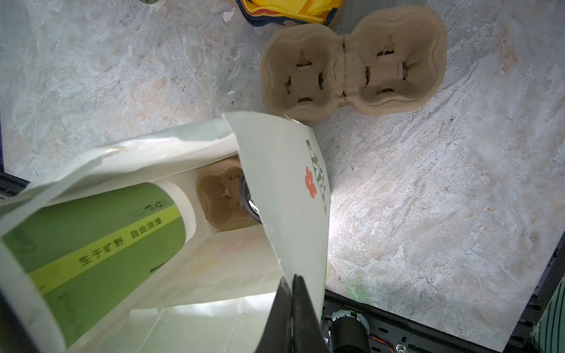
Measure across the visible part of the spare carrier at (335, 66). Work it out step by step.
Real size ≈ 22.6 cm
Edges: (260, 75), (446, 54)
Size in pixels = √((446 − 260)² + (75 − 54)²) = 187 px
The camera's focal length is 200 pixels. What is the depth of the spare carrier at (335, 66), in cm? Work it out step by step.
Depth = focal length × real size / size in pixels = 200 × 22.6 / 187 = 24.2 cm
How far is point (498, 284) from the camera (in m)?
0.31
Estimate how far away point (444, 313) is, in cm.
33.3
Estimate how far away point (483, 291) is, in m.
0.32
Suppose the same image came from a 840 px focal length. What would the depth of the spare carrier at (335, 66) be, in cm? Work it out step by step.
Depth = focal length × real size / size in pixels = 840 × 22.6 / 187 = 101.5 cm
